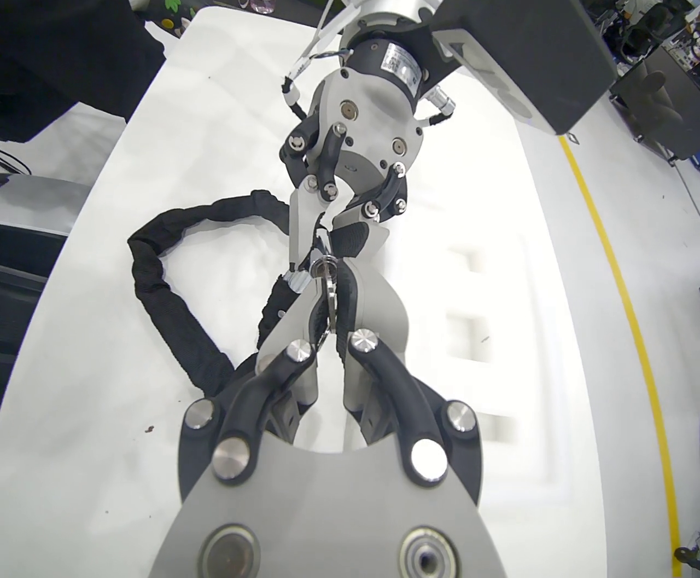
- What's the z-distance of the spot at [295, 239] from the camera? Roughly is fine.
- approximately 0.15m
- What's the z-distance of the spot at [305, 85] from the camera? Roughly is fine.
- approximately 0.38m
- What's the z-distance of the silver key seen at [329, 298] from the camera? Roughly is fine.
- approximately 0.11m
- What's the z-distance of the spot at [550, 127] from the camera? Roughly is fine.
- approximately 0.10m
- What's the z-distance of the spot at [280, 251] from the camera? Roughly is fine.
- approximately 0.28m
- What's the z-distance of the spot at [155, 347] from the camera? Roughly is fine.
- approximately 0.23m
